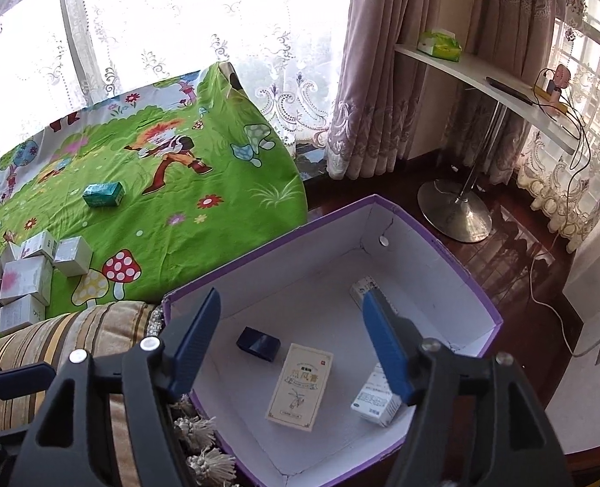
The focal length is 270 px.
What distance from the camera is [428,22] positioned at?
666 mm

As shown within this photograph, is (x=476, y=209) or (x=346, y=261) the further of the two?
(x=476, y=209)

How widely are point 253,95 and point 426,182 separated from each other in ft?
3.230

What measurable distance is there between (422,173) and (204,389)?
1467 mm

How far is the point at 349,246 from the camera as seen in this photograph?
1.354ft

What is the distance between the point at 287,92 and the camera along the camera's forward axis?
0.896m

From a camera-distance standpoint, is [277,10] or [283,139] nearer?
[277,10]

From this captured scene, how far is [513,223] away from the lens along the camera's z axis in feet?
4.038

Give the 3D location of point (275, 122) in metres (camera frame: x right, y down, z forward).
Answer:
(-0.096, -0.471, 0.972)

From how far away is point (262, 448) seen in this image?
248 mm

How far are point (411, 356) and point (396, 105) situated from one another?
1.103 metres

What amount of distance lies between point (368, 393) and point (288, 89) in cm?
98.1

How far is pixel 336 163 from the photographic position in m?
1.104

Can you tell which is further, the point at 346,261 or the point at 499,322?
the point at 346,261

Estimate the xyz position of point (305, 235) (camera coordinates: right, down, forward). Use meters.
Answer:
(0.007, -0.010, 0.321)

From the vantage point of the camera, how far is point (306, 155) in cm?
122.2

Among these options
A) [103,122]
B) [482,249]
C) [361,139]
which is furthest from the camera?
[482,249]

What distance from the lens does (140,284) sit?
0.268 m

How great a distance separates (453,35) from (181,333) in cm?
107.6

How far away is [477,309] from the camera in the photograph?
26.6cm

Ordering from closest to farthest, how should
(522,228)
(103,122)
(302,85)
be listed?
(103,122) < (302,85) < (522,228)

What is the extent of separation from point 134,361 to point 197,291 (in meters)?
0.219

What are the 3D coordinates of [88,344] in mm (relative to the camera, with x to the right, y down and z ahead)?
(-172, 89, 159)
